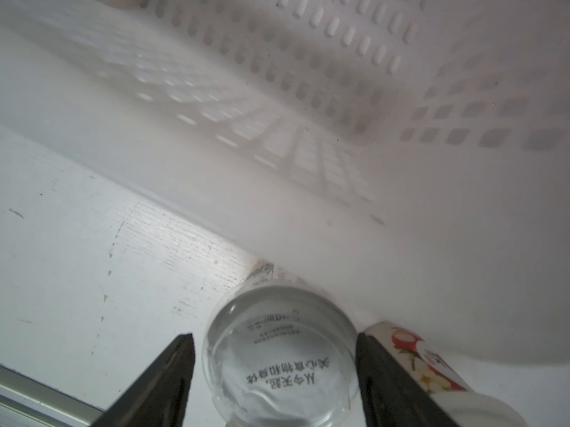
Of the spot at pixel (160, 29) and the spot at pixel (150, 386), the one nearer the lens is the spot at pixel (150, 386).
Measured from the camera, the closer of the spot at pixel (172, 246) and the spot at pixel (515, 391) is the spot at pixel (172, 246).
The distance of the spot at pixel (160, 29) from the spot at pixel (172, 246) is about 4.6 in.
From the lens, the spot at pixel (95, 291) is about 6.3 in away.
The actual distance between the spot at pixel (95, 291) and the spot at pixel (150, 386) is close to 5.1 in.
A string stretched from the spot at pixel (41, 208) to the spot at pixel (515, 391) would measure 13.6 in.
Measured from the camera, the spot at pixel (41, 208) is 5.8 in away.
